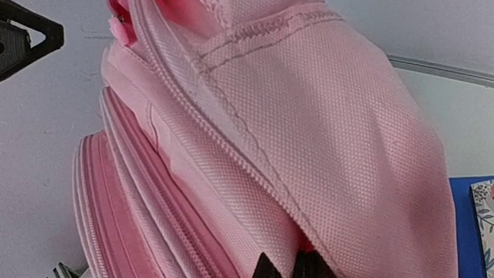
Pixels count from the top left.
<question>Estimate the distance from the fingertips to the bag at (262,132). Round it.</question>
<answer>~0.04 m</answer>
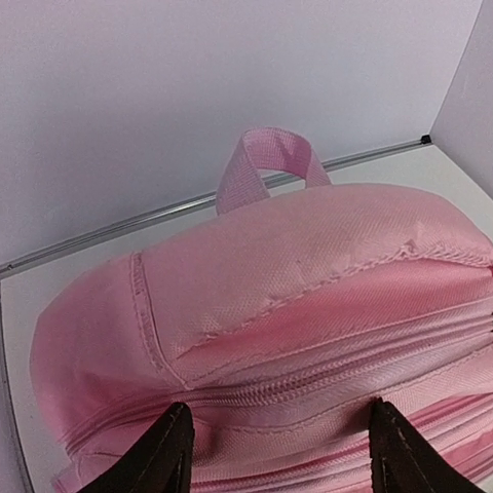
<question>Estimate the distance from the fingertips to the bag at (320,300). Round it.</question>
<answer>~0.04 m</answer>
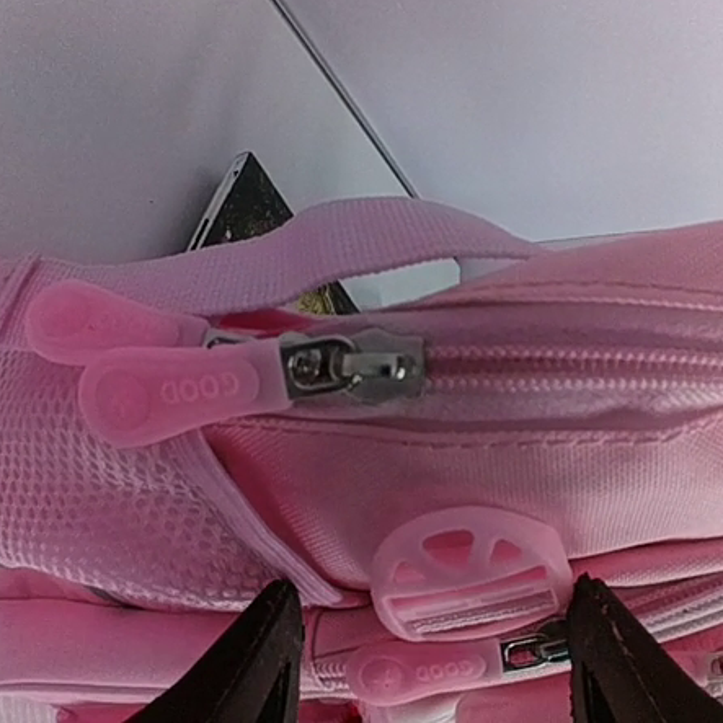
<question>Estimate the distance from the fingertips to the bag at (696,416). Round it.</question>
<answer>~0.06 m</answer>
